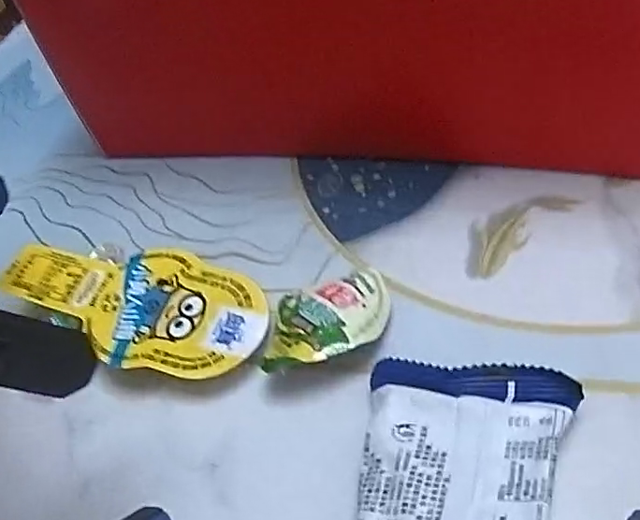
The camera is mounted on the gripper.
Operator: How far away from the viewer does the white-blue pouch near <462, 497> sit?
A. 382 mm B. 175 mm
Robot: B
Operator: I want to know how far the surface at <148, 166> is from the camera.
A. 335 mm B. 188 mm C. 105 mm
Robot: A
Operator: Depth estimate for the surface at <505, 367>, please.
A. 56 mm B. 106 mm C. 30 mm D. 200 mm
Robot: D
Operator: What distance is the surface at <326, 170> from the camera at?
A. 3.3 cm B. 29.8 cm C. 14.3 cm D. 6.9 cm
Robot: B
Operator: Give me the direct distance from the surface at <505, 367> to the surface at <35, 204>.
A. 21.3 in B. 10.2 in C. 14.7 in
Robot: B
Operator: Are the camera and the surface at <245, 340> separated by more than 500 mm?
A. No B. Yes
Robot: A
